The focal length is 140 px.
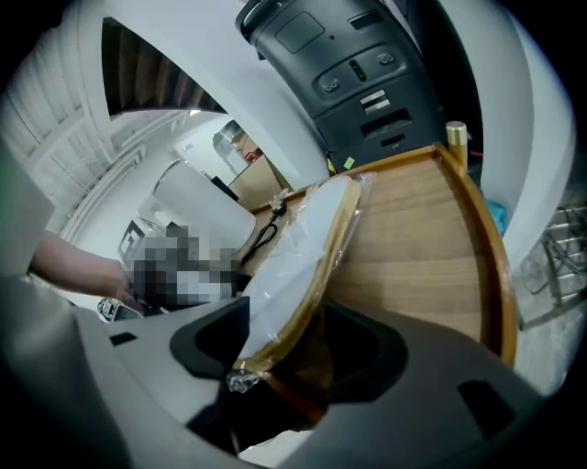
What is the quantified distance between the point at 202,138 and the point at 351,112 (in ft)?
11.92

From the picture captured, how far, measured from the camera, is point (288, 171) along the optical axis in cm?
65.1

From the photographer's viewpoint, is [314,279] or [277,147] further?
[277,147]

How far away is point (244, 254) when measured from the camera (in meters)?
0.32

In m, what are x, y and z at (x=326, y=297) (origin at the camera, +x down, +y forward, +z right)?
(0.061, 0.126, 0.038)

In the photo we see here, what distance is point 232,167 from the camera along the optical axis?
1.29m

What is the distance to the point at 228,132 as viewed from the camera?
1413mm

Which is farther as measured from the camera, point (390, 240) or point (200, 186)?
point (200, 186)

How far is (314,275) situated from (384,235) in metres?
0.08

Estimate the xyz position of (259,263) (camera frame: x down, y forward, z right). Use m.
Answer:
(0.052, 0.246, -0.052)

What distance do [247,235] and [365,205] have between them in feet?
0.95

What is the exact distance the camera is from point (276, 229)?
276 mm

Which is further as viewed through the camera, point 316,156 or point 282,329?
point 316,156

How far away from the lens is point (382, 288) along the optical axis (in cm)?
9.7

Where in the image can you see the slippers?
(298, 260)

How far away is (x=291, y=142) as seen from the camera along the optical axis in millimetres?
621

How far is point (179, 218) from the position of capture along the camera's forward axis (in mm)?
272

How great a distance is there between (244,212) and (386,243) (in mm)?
342
